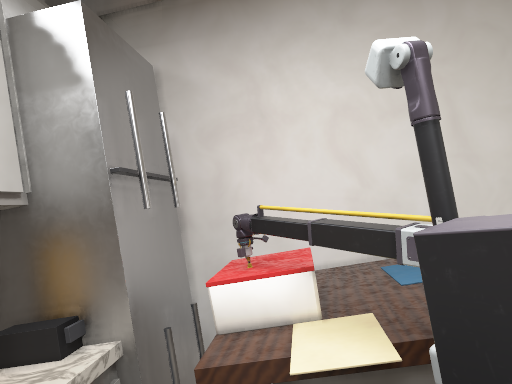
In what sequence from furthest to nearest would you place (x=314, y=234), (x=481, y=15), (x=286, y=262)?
(x=481, y=15) → (x=286, y=262) → (x=314, y=234)

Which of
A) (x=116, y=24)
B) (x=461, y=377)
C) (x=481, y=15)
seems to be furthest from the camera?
(x=116, y=24)

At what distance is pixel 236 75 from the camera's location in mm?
2451

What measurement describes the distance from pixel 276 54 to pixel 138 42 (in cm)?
90.9

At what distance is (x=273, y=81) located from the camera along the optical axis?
2.42 meters

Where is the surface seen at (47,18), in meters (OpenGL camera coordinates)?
(-0.907, 0.754, -1.688)

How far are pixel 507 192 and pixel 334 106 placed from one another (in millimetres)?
1117

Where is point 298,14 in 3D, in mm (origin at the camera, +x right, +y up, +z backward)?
(264, 1104, -2414)

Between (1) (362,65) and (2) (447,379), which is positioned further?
(1) (362,65)

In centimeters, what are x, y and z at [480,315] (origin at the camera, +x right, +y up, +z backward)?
(33.2, -18.3, -57.4)

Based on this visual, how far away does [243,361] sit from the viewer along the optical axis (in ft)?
3.72

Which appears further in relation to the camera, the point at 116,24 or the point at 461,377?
the point at 116,24

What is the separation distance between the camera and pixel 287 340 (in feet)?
4.08

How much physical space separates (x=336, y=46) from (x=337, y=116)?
0.43 m

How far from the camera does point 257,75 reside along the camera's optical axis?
7.991ft

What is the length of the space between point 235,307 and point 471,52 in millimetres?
2032

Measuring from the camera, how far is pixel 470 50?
90.17 inches

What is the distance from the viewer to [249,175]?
2.43m

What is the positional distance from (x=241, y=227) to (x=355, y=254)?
1.05 meters

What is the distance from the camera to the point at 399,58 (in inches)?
32.43

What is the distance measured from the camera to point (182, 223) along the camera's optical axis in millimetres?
2470

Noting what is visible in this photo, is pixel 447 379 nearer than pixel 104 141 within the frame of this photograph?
Yes

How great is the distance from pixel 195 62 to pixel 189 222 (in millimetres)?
1023
